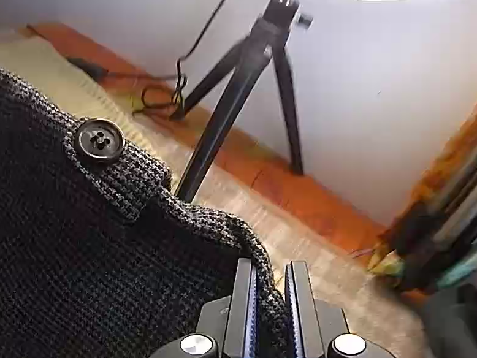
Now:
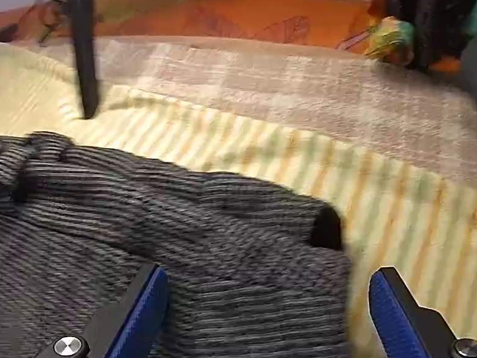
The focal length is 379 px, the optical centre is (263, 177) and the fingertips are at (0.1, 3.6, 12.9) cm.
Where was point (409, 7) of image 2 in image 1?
[408, 249]
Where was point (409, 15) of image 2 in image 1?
[404, 253]
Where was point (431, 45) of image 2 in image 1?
[412, 283]
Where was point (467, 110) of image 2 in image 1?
[415, 327]
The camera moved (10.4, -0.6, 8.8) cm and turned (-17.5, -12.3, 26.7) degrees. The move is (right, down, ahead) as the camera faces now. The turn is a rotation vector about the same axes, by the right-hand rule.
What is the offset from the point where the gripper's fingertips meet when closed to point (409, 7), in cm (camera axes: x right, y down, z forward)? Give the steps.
Same point in image 1: (408, 249)
Lens distortion: significant, but it mostly cancels in the depth
Without the rotation = (408, 249) rotated by (17.5, 12.3, -26.7) degrees = (504, 34)
Parallax in x = 504 - 409 = 95 px
Pixels from centre = 504 - 263 = 241 px
Depth = (focal length × move right - pixels from centre × move ahead) / parallax = (379 × 10.4 - 241 × 8.8) / 95 = (3941.6 - 2120.8) / 95 = 1820.8 / 95 = 19.2 cm
Right of the camera ≈ 8.5 cm
Down from the camera ≈ -9.9 cm
Offset = (right, down, depth) - fingertips = (8.5, -9.9, 19.2) - (0.1, 3.6, 12.9) = (8.4, -13.5, 6.3) cm
Between the fingers? no
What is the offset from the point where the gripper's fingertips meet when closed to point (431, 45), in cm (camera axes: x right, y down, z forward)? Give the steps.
Same point in image 1: (412, 283)
Lens distortion: too large to triangulate
Estimated depth ≈ 17.2 cm
Right of the camera ≈ 8.6 cm
Down from the camera ≈ -6.8 cm
Offset = (right, down, depth) - fingertips = (8.6, -6.8, 17.2) - (0.1, 3.6, 12.9) = (8.5, -10.4, 4.3) cm
Between the fingers? no
